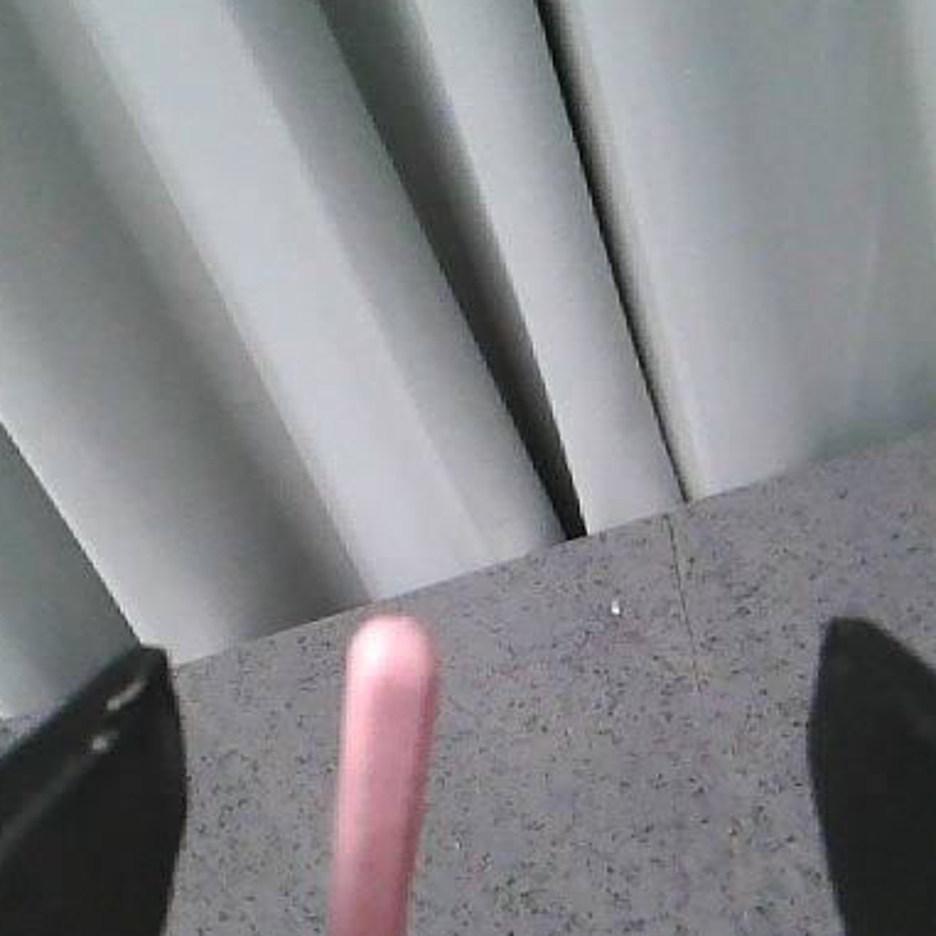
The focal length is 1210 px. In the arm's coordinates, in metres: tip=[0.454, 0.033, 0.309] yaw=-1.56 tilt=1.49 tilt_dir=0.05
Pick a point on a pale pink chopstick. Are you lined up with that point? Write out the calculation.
Pale pink chopstick: pixel (391, 676)
Spot straight below the gripper: below the picture
Gap right in the picture ≈ -0.002 m
Gap up in the picture ≈ -0.013 m (measured in the arm's xy plane; from this camera angle, the point appears above the landing spot)
Picture right, in the arm's axes = (cos(yaw), sin(yaw)) = (cos(-1.56), sin(-1.56)) = (0.011, -1.000)
Picture up, in the arm's axes = (-sin(yaw), cos(yaw)) = (1.000, 0.011)
Move = gap right · picture right + gap up · picture up = -0.002 · (0.011, -1.000) + (-0.013) · (1.000, 0.011) = (-0.013, 0.002) m
New position = tip + move = (0.454, 0.033) + (-0.013, 0.002) = (0.441, 0.035) m
Length of the move = √((-0.013)² + 0.002²) = 0.013 m
Lined up (within 0.02 m)? 0.013 < 0.02, so yes
